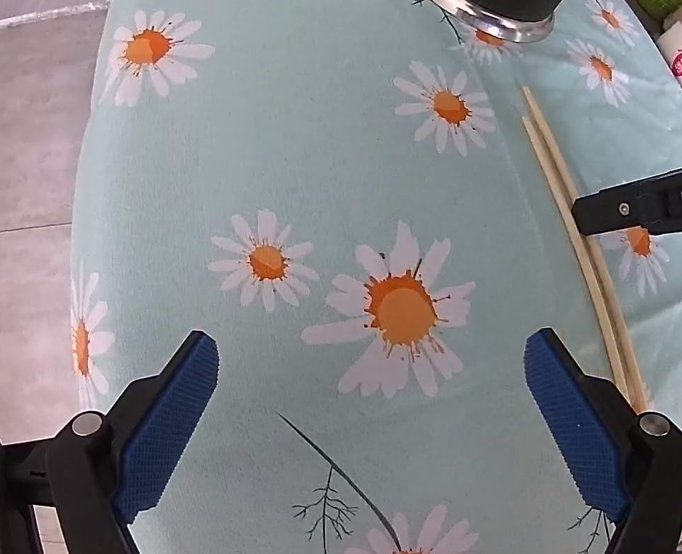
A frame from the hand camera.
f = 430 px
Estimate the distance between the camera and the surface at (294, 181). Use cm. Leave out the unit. 17
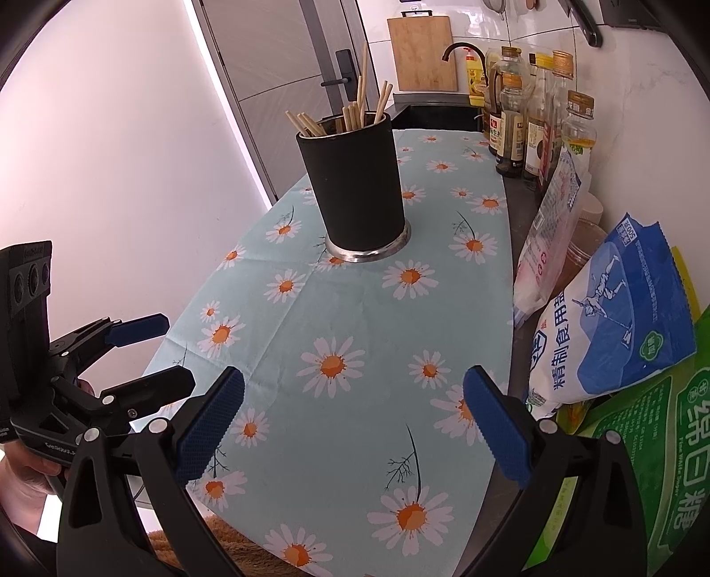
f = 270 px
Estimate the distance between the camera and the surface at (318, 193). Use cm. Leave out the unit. 30
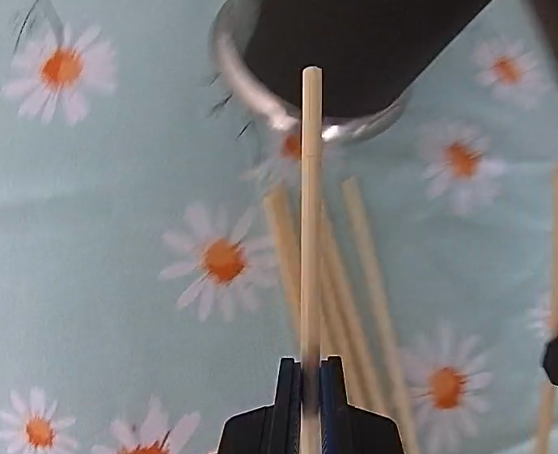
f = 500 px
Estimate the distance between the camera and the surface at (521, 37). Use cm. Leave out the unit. 34
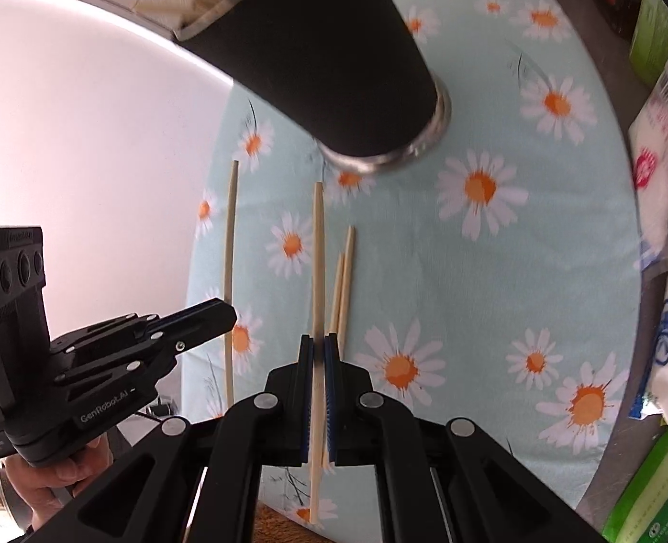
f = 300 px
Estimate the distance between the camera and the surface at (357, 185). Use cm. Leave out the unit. 22
